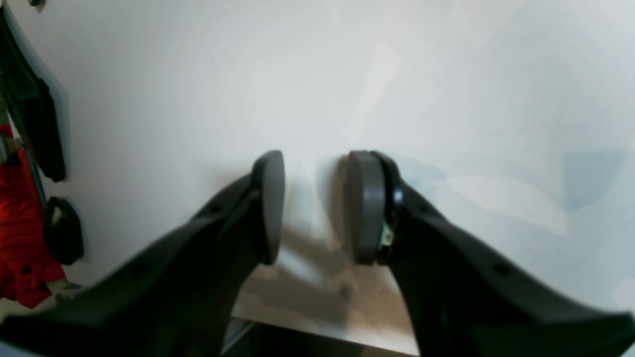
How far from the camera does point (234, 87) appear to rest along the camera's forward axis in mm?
151

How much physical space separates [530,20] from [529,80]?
0.062 ft

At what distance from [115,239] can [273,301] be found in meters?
0.200

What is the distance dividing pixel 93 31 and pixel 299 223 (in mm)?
208

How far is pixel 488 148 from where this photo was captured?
103 mm

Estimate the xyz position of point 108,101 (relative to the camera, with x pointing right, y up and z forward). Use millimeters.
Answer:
(-169, 63, 211)

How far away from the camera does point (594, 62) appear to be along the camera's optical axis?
3.22 inches

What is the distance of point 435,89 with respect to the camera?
0.105 metres

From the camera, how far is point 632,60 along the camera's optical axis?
0.078m

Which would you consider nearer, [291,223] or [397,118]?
[397,118]

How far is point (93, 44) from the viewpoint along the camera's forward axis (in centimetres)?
19.9

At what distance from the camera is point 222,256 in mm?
79

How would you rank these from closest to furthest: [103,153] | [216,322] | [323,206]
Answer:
[216,322] < [323,206] < [103,153]

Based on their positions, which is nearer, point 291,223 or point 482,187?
point 482,187

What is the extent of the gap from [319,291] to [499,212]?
0.110 meters

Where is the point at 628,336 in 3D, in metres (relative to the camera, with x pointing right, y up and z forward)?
(0.047, -0.024, 0.040)

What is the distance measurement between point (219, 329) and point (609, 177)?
135 millimetres

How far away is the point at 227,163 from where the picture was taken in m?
0.172

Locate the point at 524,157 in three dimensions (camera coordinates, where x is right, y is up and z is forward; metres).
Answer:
(0.074, 0.009, 0.099)

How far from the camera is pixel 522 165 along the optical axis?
99 mm

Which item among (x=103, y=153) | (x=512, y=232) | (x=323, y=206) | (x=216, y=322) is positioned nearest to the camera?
(x=216, y=322)

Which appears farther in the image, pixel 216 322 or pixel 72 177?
pixel 72 177

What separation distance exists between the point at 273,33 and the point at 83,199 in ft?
0.971
